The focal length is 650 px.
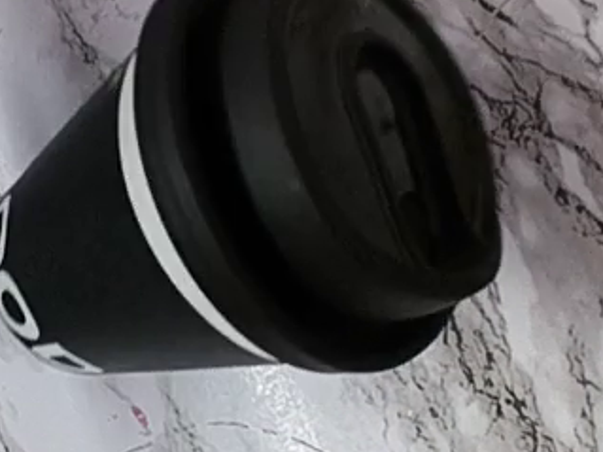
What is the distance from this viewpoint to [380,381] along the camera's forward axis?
180 mm

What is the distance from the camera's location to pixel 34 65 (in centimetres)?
25.0

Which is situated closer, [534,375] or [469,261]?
[469,261]

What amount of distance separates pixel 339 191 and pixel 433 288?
0.024 m

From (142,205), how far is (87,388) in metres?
0.146

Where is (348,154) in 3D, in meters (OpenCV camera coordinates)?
(0.007, -0.011, 0.096)

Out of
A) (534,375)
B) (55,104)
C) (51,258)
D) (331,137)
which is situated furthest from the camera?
(55,104)

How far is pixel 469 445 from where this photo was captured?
16.8 cm

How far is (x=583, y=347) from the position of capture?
15.8cm

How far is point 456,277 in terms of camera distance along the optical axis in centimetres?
10.7

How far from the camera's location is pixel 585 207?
6.31 inches

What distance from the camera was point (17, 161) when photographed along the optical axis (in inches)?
9.85

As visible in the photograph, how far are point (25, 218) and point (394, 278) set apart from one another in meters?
0.088

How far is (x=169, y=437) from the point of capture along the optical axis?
0.209 m

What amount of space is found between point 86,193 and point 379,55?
0.060m

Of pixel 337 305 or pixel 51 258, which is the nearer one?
pixel 337 305

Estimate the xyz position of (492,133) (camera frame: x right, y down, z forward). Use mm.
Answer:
(52, -25, 172)

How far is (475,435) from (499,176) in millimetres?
69

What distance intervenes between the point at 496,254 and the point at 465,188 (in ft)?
0.045

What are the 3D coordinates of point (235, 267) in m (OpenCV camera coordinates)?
(-0.010, 0.006, 0.097)

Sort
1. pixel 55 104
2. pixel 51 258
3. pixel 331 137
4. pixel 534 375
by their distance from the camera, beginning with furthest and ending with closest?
pixel 55 104 > pixel 534 375 > pixel 51 258 > pixel 331 137

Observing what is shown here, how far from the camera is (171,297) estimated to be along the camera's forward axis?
4.35 inches

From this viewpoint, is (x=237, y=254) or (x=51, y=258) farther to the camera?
(x=51, y=258)
